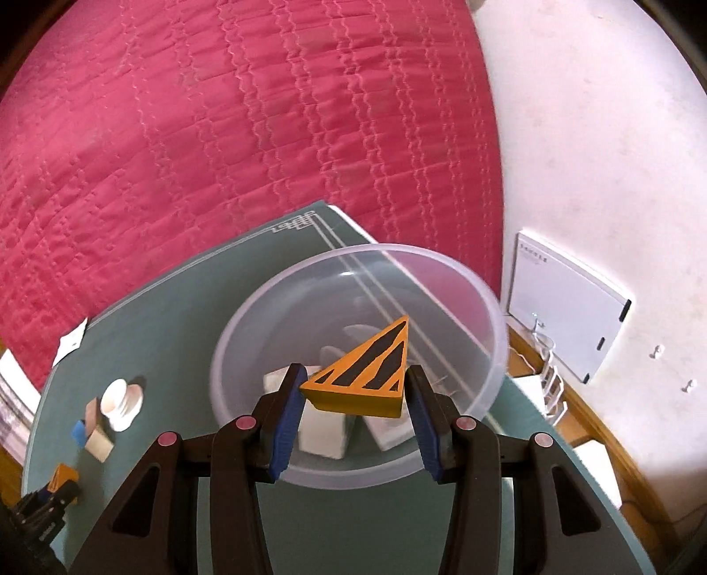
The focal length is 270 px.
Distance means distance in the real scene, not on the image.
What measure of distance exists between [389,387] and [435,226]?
601mm

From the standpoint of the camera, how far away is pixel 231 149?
41.2cm

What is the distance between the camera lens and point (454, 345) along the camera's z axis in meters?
0.20

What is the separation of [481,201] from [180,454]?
77.2 cm

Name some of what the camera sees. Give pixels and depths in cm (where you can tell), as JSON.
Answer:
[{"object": "striped orange wedge", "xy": [363, 376], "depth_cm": 10.3}, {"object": "clear plastic bowl", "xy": [495, 310]}]

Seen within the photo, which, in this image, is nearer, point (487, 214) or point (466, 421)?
point (466, 421)

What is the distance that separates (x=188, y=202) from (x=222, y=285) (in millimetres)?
222

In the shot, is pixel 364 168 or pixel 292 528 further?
pixel 364 168

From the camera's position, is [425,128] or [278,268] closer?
[278,268]

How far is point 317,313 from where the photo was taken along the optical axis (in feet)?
0.86

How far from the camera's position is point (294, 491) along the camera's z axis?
140mm

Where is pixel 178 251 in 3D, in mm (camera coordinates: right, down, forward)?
(-360, -98, 467)

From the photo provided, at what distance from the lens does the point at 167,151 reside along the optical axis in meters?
0.36

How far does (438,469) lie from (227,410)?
0.15m

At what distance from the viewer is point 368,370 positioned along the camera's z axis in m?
0.11

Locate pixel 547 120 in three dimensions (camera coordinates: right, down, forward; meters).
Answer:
(0.454, -0.421, 0.415)

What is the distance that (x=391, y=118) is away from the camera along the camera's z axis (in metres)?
0.47

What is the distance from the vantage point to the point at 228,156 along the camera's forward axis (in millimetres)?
418
